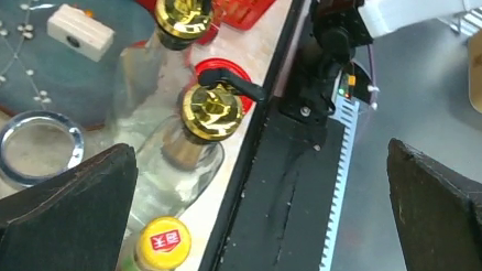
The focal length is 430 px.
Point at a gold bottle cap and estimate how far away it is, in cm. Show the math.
Pixel: (212, 112)
Edge pixels: (182, 112), (243, 112)
Size in pixels = 243 - 182 = 61 px
True size ≈ 3.4 cm
Depth = focal length × true size / size in pixels = 430 × 3.4 / 61 = 24.0 cm
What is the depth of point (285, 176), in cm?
53.6
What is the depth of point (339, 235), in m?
0.53
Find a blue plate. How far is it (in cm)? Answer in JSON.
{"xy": [26, 72], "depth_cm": 46.7}
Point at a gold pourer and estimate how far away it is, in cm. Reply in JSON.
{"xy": [183, 8], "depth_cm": 25.7}
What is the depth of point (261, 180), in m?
0.52
